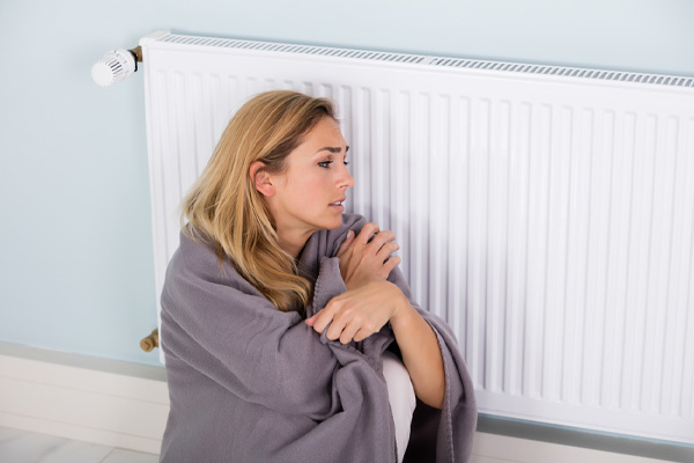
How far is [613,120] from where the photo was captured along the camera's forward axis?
1542mm

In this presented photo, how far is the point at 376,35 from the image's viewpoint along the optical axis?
5.51 ft

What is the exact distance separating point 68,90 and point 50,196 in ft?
0.78

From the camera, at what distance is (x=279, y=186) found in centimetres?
154

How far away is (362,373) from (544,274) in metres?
0.40

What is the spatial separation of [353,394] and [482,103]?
0.52 metres

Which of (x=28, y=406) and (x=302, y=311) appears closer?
(x=302, y=311)

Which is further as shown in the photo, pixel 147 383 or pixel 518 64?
pixel 147 383

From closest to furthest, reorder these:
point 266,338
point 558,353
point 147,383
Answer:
point 266,338 → point 558,353 → point 147,383

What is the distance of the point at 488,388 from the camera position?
1773mm

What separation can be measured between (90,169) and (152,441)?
0.60 meters

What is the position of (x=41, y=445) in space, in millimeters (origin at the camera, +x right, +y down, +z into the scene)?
(-662, 462, 2088)

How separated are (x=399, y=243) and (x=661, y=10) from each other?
0.58 metres

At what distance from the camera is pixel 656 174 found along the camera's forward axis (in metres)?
1.55

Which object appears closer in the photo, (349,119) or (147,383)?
(349,119)

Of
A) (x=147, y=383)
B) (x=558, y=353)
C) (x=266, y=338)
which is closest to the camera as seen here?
(x=266, y=338)

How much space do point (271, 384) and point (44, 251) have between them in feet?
2.73

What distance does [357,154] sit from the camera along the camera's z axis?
170cm

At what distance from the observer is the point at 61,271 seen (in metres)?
2.06

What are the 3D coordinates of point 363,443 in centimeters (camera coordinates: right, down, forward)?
(3, 33, 148)

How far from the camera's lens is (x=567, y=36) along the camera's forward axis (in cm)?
158

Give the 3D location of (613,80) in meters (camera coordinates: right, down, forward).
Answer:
(0.42, -0.24, 1.52)

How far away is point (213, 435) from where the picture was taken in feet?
4.94
